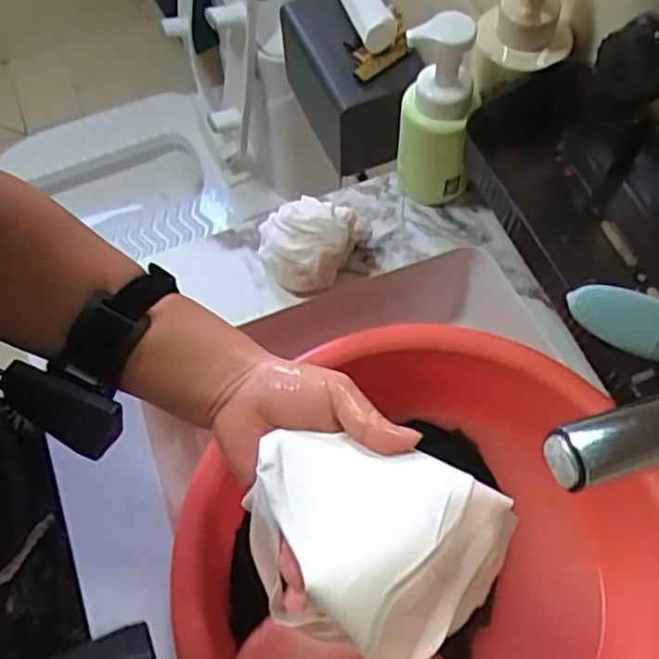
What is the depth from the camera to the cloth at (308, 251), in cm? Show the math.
Edge pixels: (258, 227), (360, 227)
Actual size across the line of sight: about 8.6 cm
Apparent size = 360 - 258 = 102 px
Focal length: about 700 px
Distance = focal length * actual size / apparent size = 700 * 8.6 / 102 = 59.0 cm
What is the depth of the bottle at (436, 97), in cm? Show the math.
Edge pixels: (443, 10), (429, 206)
Actual size across the line of sight: about 16.1 cm
Apparent size = sqrt((443 - 429)^2 + (206 - 10)^2) = 196 px
Distance = focal length * actual size / apparent size = 700 * 16.1 / 196 = 57.5 cm
